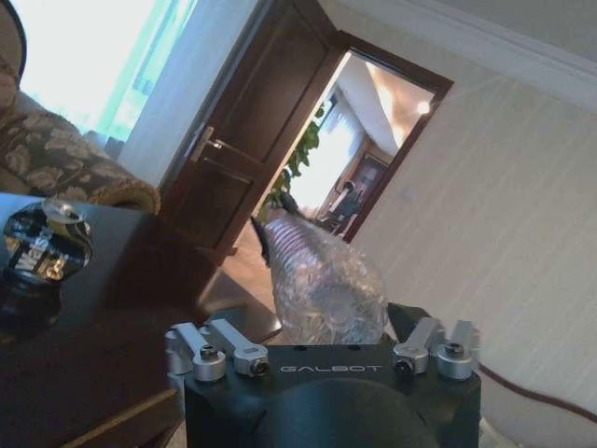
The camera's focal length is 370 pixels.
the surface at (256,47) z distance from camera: 214.4 cm
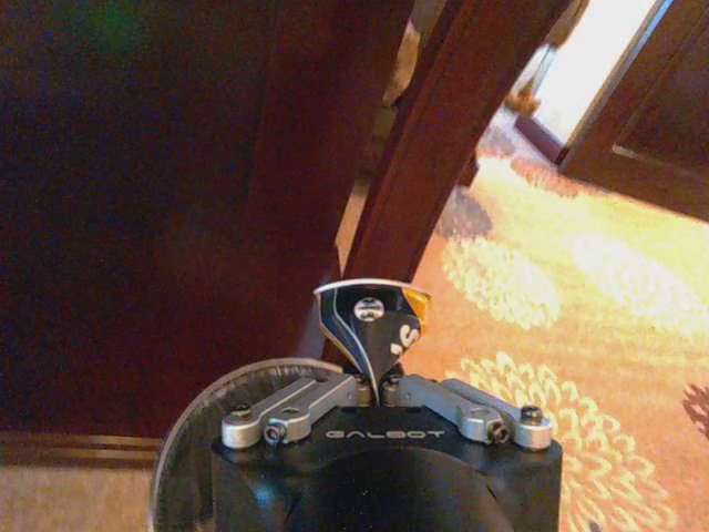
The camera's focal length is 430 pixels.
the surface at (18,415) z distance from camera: 49.5 cm
